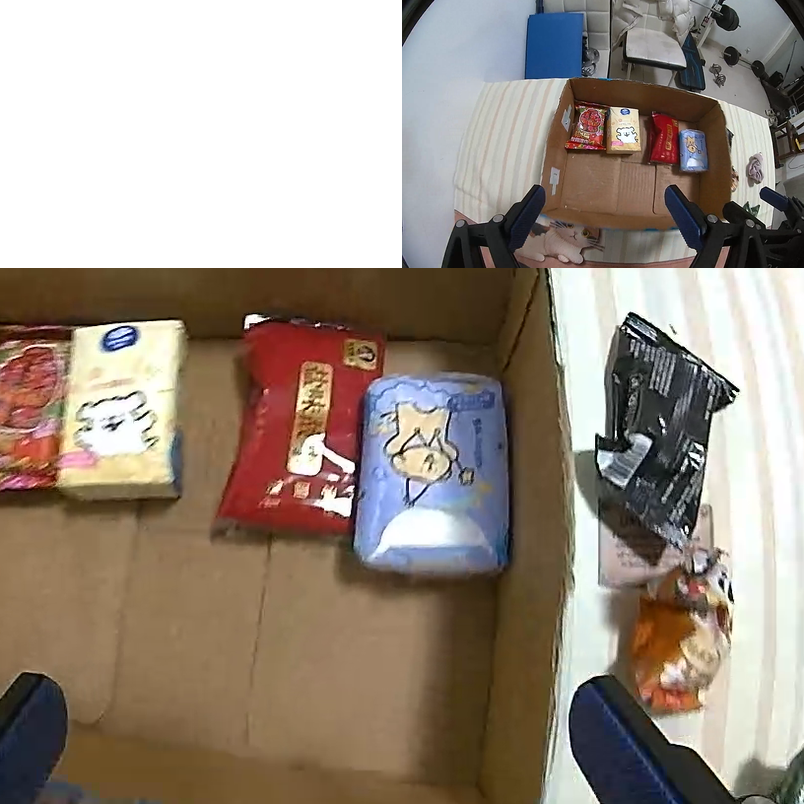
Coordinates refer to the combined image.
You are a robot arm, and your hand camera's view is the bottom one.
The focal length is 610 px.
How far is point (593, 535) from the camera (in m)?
0.30
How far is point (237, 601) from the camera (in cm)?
31.0
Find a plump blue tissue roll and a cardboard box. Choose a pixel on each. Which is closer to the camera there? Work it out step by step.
Plump blue tissue roll: pixel (434, 478), depth: about 27.9 cm
Cardboard box: pixel (529, 527), depth: about 23.8 cm
Comparison: 23.8 < 27.9
Closer to the camera: cardboard box
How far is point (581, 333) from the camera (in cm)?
32.2
